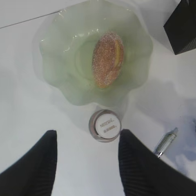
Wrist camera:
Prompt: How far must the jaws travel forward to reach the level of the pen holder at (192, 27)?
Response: About 26.0 centimeters.

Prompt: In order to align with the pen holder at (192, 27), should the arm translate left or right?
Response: I'd say right.

